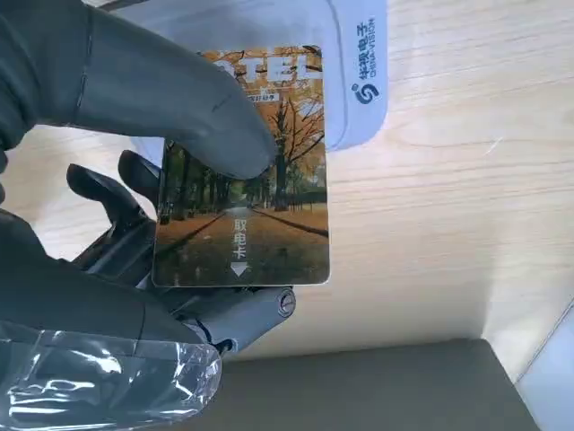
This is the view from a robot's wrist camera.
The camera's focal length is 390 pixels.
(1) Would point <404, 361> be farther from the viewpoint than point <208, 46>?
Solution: Yes
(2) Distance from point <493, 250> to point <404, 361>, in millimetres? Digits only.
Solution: 156
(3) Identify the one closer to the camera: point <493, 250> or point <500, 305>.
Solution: point <493, 250>
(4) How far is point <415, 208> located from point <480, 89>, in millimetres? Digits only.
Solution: 92
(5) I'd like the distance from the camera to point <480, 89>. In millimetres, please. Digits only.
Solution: 208
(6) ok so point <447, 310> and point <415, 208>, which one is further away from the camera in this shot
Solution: point <447, 310>
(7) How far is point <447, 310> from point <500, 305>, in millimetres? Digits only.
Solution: 51
